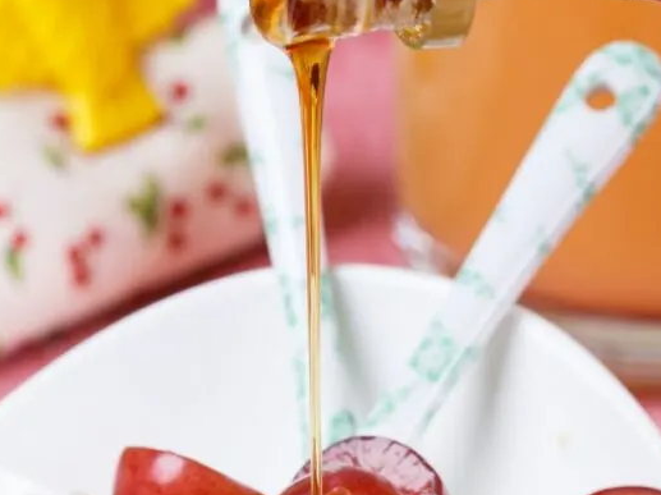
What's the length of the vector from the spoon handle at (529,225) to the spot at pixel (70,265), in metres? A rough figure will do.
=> 0.12
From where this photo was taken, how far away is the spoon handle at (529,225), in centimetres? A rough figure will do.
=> 35
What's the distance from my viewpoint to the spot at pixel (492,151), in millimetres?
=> 408
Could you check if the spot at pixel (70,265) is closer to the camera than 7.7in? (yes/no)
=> No
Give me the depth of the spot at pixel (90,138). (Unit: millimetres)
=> 452
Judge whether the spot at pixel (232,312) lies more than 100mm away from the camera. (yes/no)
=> Yes
